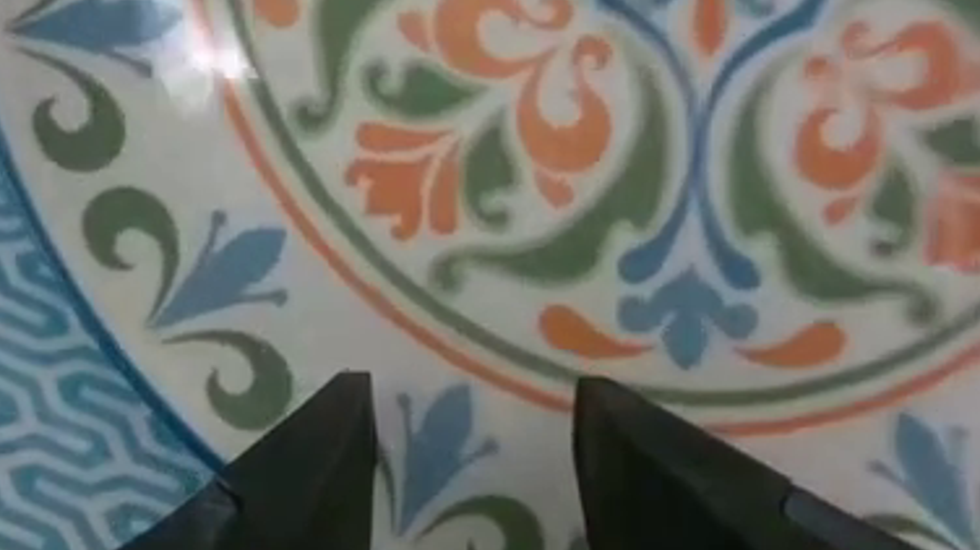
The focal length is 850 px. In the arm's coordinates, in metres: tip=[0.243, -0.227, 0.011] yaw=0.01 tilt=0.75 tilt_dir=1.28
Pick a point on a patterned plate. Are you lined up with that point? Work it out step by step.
Patterned plate: at (522, 87)
Spot straight below the gripper: (473, 412)
Gap right in the image ~ 0.004 m
Gap up in the image ~ 0.044 m
Image right, in the arm's axes = (cos(yaw), sin(yaw)) = (cos(0.01), sin(0.01)) = (1.000, 0.010)
Image up, in the arm's axes = (-sin(yaw), cos(yaw)) = (-0.010, 1.000)
Move = gap right * image right + gap up * image up = 0.004 * (1.000, 0.010) + 0.044 * (-0.010, 1.000) = (0.004, 0.044) m
Target = tip + move = (0.243, -0.227) + (0.004, 0.044) = (0.247, -0.183) m
Length of the move = sqrt(0.004**2 + 0.044**2) = 0.044 m
Lined up (within 0.02 m)? 0.044 >= 0.02, so no
